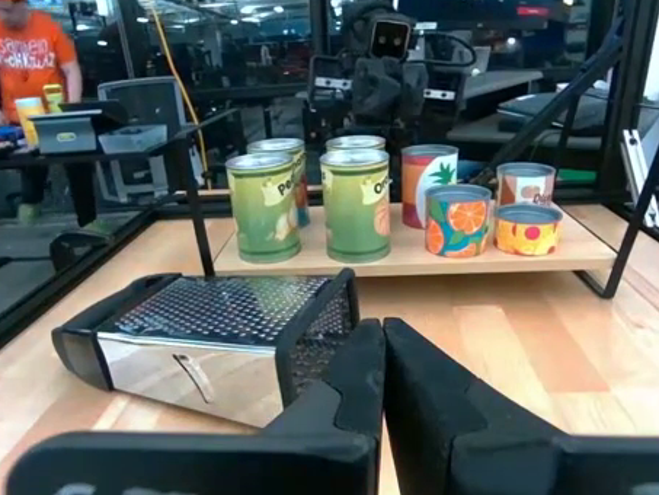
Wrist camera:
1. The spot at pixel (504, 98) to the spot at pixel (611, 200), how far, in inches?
21.9 inches
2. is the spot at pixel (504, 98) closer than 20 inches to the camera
no
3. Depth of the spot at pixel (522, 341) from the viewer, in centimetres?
40.4 centimetres
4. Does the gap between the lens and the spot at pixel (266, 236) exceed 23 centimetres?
yes
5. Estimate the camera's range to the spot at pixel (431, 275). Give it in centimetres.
53.1 centimetres
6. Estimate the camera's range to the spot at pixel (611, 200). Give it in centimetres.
71.5 centimetres
